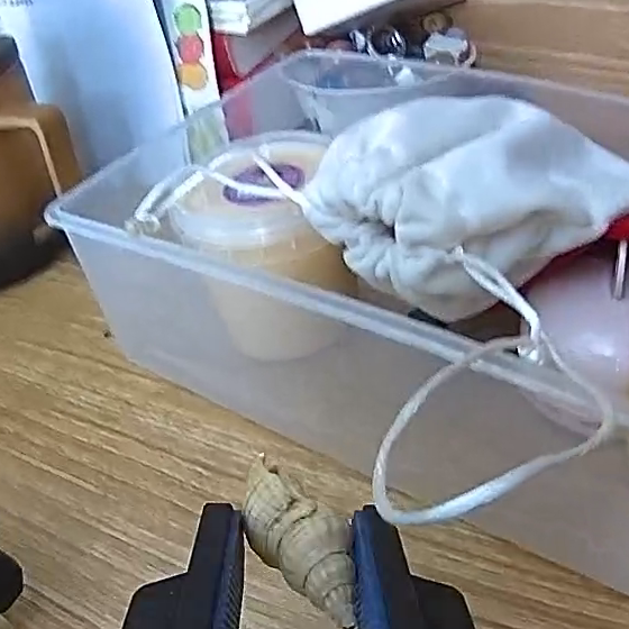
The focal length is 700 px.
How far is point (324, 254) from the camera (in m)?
0.23
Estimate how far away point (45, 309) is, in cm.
32.2
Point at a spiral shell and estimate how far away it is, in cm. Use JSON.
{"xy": [300, 553], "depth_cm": 11.5}
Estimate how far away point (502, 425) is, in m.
0.15
